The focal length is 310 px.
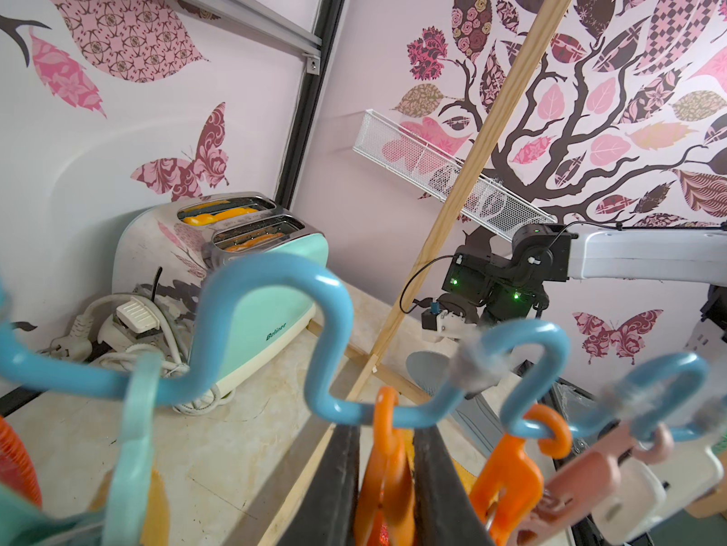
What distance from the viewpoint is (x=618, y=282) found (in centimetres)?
65.9

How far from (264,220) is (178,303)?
159 millimetres

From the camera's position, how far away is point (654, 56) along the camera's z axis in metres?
0.490

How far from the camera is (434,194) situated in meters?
0.673

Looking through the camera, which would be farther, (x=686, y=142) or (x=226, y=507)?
(x=686, y=142)

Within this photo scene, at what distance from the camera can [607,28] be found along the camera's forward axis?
494 mm

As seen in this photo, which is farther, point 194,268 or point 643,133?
point 643,133

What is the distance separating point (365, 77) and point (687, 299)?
840 mm

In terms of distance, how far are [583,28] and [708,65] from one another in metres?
0.216

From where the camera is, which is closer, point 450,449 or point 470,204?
point 450,449

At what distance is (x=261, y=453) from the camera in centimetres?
39.9

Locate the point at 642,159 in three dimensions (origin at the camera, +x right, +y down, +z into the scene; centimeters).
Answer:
(54.4, -20.7, 55.4)

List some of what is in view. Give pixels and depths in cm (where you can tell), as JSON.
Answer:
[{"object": "blue hanger", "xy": [266, 272]}, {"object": "orange clothespin", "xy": [384, 472], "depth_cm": 7.7}]

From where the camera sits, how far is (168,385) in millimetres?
83

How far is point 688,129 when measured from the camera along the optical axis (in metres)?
0.516

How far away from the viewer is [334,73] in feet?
2.165

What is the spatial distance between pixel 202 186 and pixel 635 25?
79.1cm

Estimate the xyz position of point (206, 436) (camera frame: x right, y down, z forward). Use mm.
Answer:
(-192, 187, 393)
